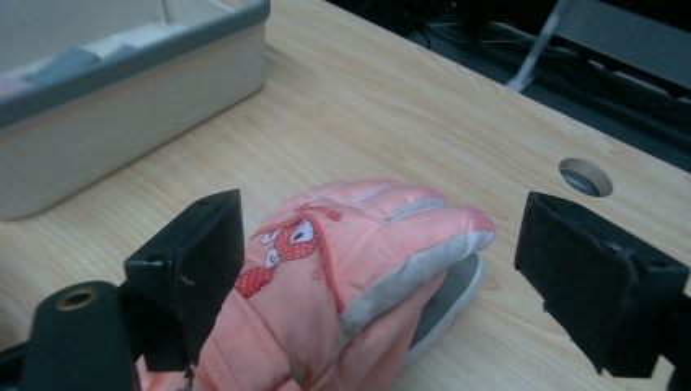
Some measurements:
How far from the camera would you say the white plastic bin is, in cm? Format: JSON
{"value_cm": 21.3}
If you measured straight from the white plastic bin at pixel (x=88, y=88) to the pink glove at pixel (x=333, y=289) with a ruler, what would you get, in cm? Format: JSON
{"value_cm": 19.5}
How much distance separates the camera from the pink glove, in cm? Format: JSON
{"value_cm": 14.4}
